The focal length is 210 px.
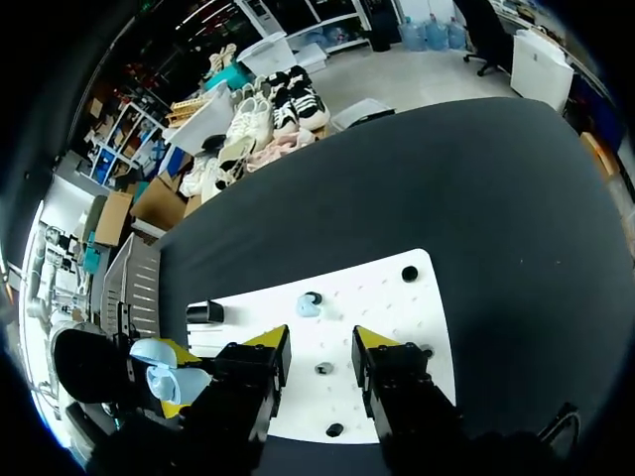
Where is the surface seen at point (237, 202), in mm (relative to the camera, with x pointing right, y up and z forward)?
(-119, 65, 274)

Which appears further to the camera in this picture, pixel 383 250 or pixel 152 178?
pixel 152 178

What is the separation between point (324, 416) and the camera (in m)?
0.138

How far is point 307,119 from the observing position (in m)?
0.581

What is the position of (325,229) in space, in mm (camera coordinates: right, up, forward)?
(4, 19, 204)

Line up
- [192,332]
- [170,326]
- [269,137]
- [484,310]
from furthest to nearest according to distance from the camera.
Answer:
[269,137] > [170,326] > [192,332] > [484,310]

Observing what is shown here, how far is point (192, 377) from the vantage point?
0.305 ft

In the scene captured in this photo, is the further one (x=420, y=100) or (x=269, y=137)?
(x=420, y=100)

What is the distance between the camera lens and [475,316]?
127 millimetres

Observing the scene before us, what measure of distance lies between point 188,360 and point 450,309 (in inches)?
7.80

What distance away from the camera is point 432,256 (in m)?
0.156

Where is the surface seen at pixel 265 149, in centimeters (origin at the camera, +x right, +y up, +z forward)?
(-17.2, 30.4, 56.9)

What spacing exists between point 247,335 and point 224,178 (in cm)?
57.8

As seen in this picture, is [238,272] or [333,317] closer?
[333,317]

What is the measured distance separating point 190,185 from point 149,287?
2.098 ft

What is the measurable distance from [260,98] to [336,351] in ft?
3.473

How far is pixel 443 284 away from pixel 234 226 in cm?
24.8

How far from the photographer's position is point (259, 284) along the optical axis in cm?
21.5

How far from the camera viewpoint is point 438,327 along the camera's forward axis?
13.1 cm

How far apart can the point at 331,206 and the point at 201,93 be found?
4.929 feet

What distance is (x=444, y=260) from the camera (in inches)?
5.95

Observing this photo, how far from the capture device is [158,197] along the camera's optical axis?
3.629 feet

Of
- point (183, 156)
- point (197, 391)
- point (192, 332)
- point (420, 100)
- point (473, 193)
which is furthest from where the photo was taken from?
point (183, 156)
